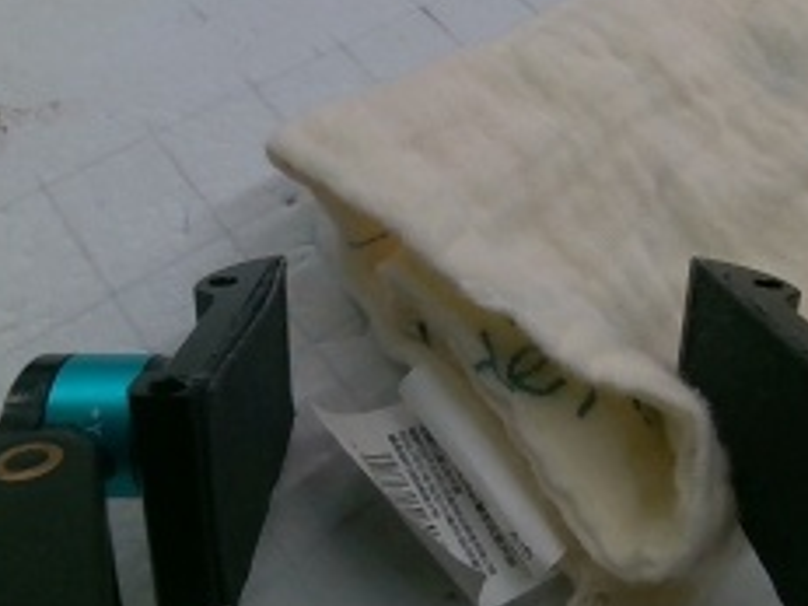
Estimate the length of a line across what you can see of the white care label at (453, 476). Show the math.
Physical size ≈ 1.3 cm
Opposite edges: (405, 517), (494, 443)
Apparent size = √((494 − 405)² + (517 − 443)²) = 116 px
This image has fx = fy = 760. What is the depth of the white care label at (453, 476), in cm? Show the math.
Distance from the camera = focal length × physical size / apparent size = 760 × 1.3 / 116 = 8.5 cm
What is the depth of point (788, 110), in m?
0.14
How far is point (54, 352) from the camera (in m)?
0.11
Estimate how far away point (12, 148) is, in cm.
12.3
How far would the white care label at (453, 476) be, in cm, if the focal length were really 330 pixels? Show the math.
Distance from the camera = focal length × physical size / apparent size = 330 × 1.3 / 116 = 3.7 cm
